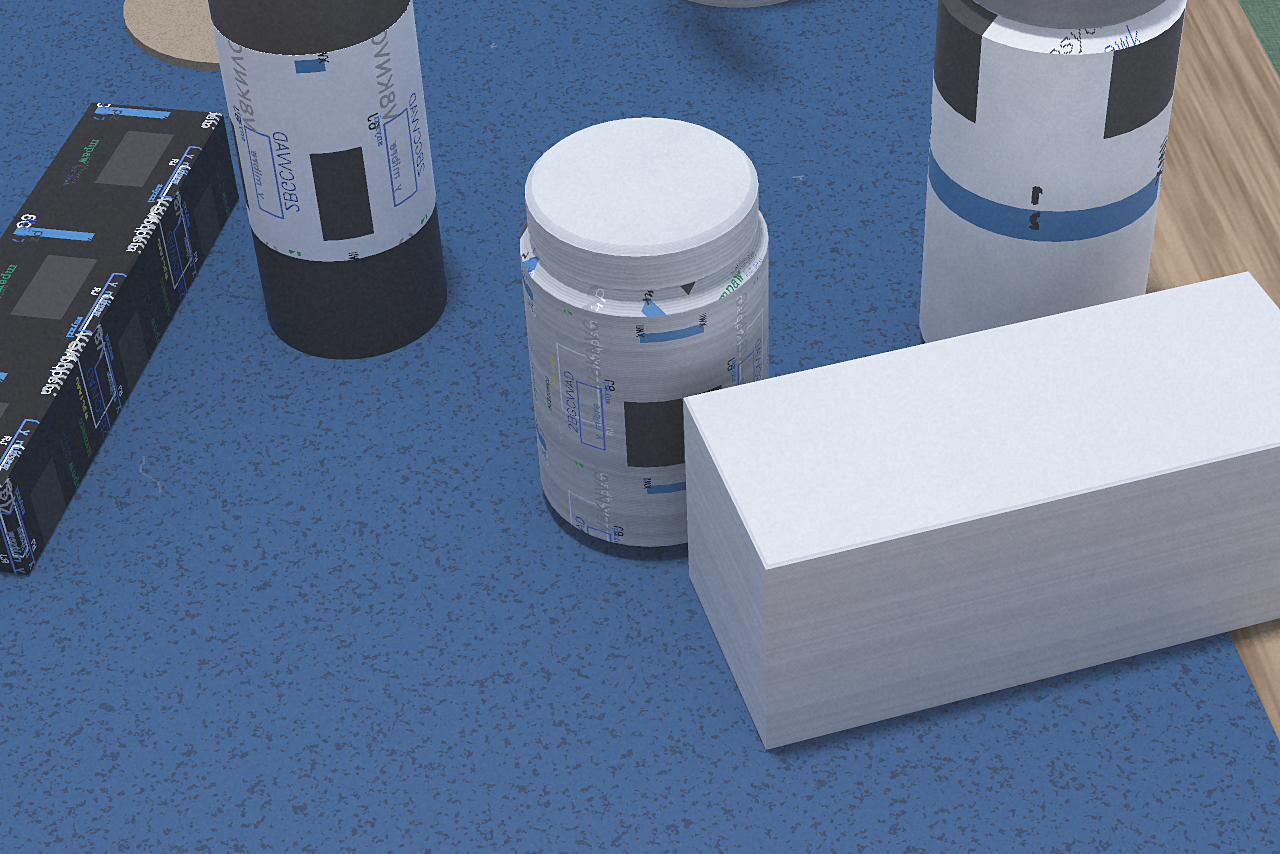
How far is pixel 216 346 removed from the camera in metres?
0.737

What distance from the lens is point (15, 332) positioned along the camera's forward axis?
2.256 ft

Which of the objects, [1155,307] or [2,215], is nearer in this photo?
[1155,307]

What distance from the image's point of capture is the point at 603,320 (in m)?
0.598

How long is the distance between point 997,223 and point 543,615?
0.174m

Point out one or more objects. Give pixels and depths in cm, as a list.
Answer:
- box (989, 506): 56.8 cm

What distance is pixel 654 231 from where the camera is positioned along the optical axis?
23.22 inches

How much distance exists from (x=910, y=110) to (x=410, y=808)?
1.165 feet

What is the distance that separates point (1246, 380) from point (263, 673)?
0.280 m

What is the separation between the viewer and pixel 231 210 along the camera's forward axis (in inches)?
31.18

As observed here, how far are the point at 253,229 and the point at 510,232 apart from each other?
0.100 m

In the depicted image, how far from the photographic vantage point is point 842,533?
1.846 feet

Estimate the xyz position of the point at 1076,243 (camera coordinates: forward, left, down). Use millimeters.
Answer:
(657, -127, -53)

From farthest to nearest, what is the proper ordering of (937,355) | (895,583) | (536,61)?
(536,61) → (937,355) → (895,583)

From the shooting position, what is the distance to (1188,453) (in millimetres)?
580

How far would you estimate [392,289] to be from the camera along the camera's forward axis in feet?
2.353

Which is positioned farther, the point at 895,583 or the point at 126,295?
the point at 126,295

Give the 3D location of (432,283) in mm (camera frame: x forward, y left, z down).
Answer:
(732, 67, -47)
